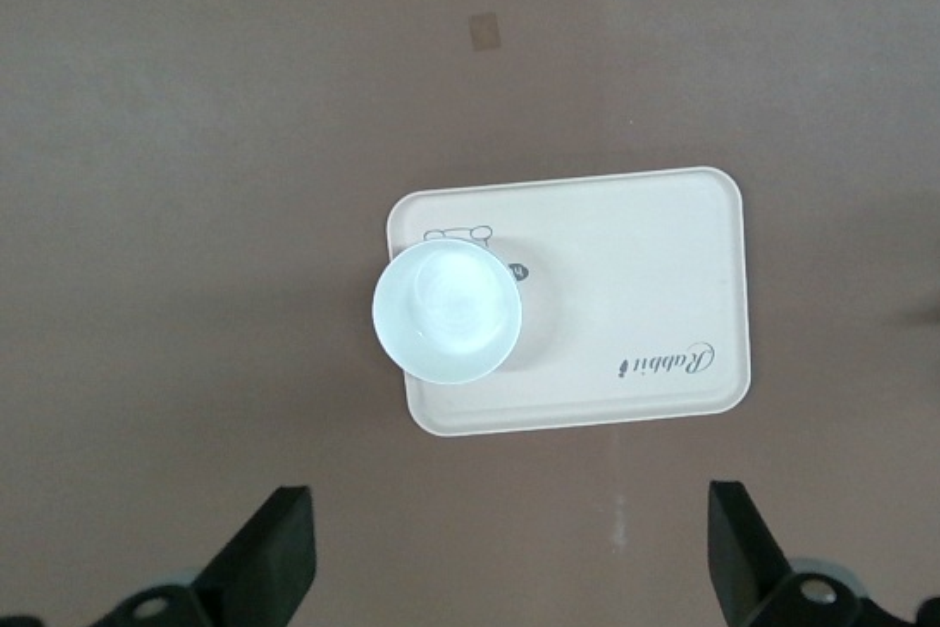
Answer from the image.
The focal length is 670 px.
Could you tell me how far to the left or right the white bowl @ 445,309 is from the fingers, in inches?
left: 3.4 inches
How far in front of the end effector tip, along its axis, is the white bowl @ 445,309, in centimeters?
approximately 40.8 centimeters
